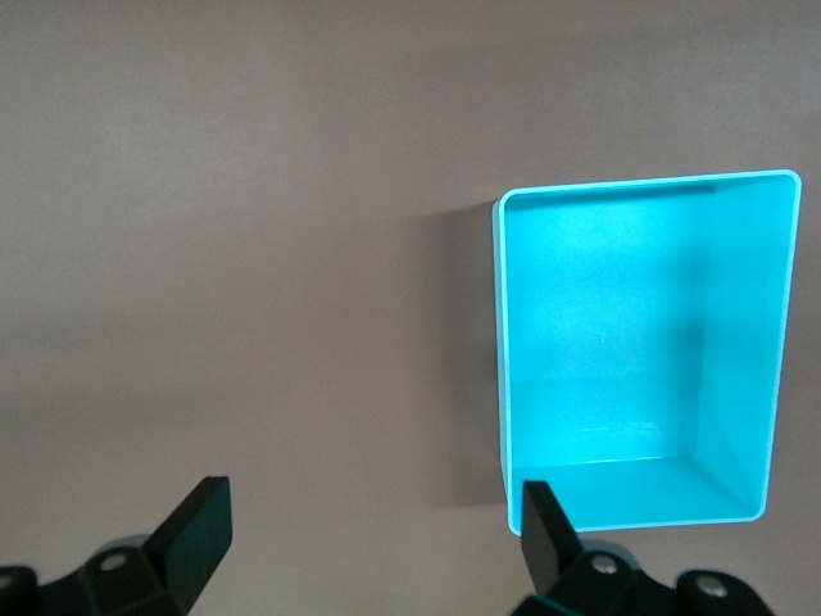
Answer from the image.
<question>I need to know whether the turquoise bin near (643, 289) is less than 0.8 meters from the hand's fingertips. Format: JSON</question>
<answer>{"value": true}</answer>
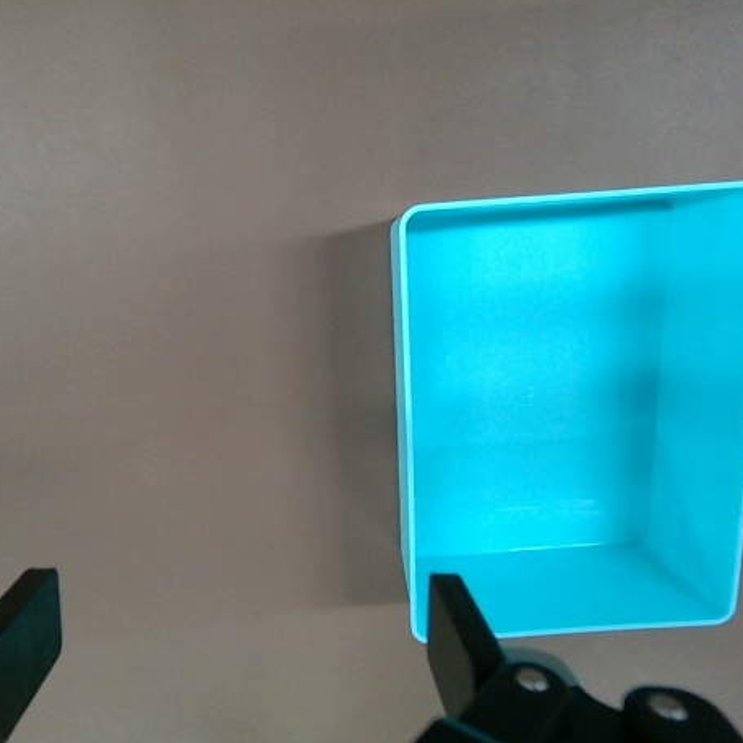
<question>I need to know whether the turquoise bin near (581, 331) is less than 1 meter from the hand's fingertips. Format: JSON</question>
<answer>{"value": true}</answer>
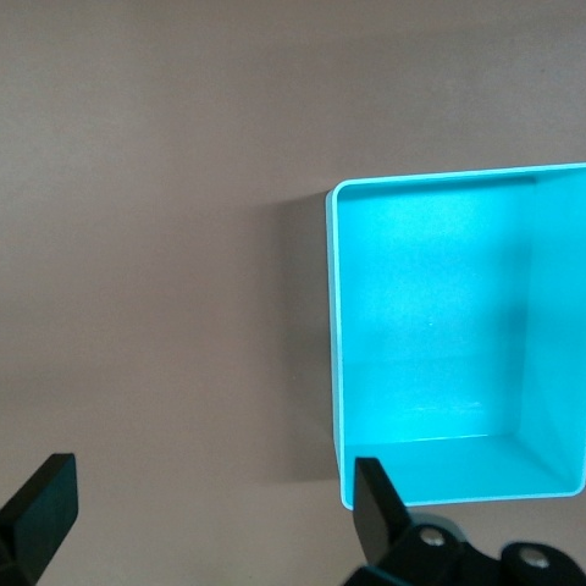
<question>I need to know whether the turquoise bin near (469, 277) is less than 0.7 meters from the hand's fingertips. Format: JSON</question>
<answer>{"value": true}</answer>
